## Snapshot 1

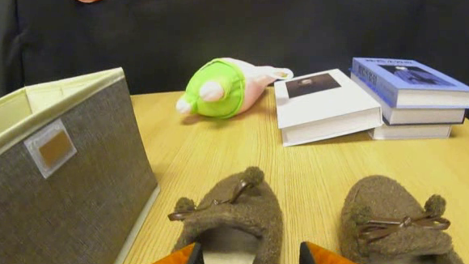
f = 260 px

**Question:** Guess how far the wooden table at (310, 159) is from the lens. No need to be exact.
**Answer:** 0.35 meters.

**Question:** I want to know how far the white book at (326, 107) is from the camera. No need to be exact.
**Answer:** 0.40 meters.

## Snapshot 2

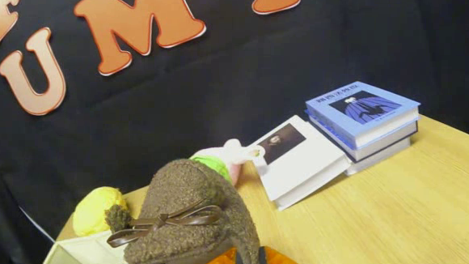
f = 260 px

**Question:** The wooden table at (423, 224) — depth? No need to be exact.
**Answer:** 0.28 meters.

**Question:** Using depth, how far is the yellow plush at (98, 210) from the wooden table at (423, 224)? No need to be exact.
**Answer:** 0.70 meters.

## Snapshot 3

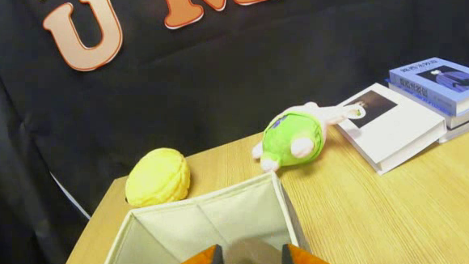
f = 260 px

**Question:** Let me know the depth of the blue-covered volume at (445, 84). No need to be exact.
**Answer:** 0.41 meters.

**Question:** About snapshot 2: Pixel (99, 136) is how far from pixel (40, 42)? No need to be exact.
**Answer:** 0.45 meters.

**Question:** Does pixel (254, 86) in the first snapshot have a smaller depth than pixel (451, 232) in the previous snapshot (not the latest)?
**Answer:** No.

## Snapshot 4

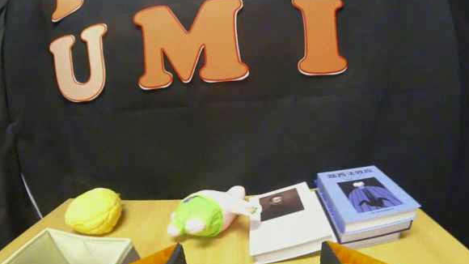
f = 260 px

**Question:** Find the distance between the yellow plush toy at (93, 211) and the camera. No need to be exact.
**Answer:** 0.62 meters.

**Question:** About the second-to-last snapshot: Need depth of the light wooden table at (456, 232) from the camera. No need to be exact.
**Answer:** 0.23 meters.

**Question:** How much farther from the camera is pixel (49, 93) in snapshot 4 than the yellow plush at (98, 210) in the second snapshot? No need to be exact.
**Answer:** 0.28 meters.

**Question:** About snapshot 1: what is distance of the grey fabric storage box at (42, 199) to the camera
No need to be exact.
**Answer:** 0.13 meters.

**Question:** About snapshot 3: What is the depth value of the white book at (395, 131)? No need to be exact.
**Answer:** 0.43 meters.

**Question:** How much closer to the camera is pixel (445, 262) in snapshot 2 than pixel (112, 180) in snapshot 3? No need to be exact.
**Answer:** 0.75 meters.

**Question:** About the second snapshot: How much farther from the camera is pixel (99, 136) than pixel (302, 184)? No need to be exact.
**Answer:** 0.36 meters.

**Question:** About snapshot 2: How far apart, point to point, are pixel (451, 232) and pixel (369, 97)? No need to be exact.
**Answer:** 0.38 meters.

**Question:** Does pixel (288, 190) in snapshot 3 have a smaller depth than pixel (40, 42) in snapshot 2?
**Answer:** Yes.

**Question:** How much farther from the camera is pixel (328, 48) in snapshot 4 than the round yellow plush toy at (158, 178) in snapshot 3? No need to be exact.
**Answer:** 0.17 meters.

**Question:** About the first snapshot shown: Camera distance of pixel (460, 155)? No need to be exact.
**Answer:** 0.29 meters.

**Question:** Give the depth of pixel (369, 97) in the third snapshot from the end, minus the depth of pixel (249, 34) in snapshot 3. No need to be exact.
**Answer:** -0.18 meters.

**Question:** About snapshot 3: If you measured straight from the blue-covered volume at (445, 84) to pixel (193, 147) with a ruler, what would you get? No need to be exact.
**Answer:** 0.75 meters.

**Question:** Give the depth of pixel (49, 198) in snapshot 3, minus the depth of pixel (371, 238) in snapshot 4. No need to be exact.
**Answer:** 0.44 meters.

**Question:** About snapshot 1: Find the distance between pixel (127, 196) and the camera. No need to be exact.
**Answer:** 0.24 meters.

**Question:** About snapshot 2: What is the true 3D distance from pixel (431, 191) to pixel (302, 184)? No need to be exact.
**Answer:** 0.23 meters.

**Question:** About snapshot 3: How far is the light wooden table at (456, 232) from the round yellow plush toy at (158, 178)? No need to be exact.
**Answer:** 0.58 meters.

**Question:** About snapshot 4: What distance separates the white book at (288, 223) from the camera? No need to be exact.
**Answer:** 0.50 meters.

